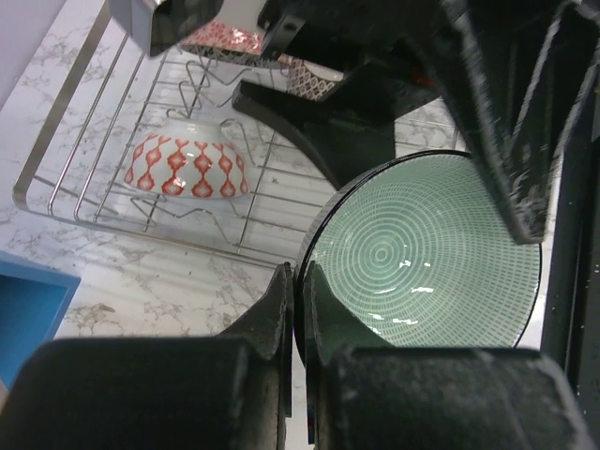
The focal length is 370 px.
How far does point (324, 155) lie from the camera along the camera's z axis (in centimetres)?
20.4

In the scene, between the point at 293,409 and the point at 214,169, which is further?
the point at 214,169

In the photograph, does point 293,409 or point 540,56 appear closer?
point 293,409

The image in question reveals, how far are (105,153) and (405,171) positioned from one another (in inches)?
16.93

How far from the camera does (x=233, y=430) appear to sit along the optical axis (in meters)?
0.038

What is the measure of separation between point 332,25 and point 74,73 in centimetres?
32.4

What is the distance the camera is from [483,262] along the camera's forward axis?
170 millimetres

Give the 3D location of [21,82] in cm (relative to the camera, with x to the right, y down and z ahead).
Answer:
(-39.5, -19.9, 50.5)

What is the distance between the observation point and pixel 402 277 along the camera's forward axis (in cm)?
17.6

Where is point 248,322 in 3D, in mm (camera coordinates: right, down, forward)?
(-13, 23, 88)

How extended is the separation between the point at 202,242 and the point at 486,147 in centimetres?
33.7

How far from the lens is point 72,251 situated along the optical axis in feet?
1.383

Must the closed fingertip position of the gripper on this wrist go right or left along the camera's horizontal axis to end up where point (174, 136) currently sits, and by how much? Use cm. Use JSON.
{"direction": "left", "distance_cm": 10.8}

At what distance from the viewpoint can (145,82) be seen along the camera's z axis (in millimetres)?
482

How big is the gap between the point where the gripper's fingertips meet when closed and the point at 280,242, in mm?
250

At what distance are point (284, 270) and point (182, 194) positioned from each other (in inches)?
7.60

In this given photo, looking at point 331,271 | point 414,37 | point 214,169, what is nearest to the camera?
point 414,37

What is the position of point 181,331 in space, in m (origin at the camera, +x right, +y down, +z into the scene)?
(-0.129, 0.110, 0.382)

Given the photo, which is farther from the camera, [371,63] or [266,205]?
[266,205]

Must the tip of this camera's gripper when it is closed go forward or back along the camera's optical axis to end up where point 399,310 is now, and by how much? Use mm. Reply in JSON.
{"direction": "forward", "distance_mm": 25}

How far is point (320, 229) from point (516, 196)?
0.228 ft

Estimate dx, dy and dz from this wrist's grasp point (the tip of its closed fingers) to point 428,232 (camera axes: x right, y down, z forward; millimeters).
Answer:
(59, -16, 23)

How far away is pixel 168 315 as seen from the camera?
0.388 metres

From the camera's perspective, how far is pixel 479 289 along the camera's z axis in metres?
0.171

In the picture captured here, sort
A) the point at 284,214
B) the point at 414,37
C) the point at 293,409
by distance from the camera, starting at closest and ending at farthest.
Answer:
the point at 293,409 < the point at 414,37 < the point at 284,214

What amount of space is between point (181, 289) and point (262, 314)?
0.330 metres

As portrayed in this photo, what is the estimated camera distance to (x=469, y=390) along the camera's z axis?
32 mm
